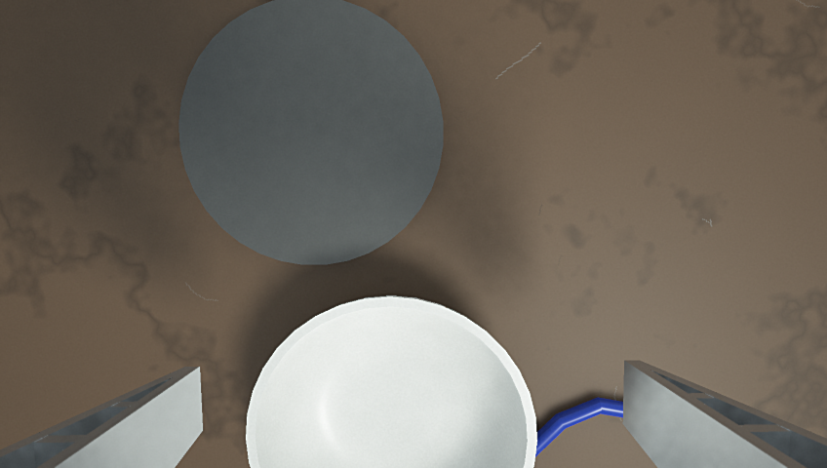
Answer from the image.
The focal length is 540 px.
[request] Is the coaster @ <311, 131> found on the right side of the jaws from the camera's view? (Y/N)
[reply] N
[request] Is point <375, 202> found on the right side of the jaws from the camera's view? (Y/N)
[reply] N
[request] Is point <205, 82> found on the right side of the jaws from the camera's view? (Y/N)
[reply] N
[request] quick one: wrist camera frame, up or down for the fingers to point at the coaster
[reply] up
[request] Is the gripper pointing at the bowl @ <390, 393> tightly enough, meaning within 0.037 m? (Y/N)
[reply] Y
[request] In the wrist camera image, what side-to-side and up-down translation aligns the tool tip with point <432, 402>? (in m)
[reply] right by 0.007, then down by 0.023
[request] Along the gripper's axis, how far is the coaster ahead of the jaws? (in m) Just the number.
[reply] 0.050
